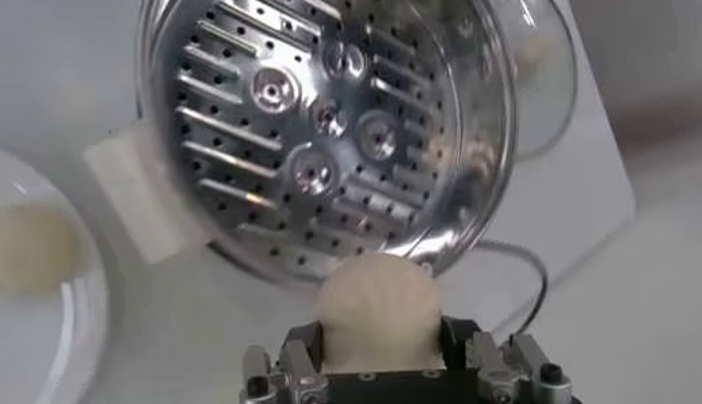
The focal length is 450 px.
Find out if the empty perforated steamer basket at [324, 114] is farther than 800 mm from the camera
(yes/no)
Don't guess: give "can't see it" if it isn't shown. No
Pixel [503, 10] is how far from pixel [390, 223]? ~439 mm
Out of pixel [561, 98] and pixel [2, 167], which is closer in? Pixel [2, 167]
